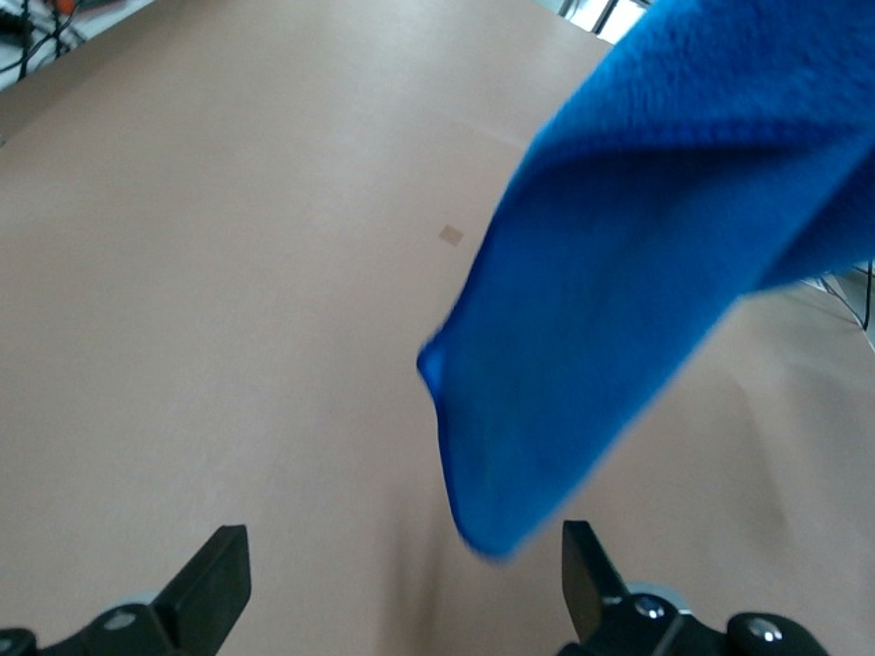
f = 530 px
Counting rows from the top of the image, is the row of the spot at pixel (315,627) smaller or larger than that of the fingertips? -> The row number is larger for the spot at pixel (315,627).
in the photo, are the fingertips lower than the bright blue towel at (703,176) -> Yes.
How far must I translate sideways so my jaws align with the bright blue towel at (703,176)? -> For the bright blue towel at (703,176): 9.0 centimeters right.
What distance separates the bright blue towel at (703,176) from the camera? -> Its depth is about 16.0 centimeters.
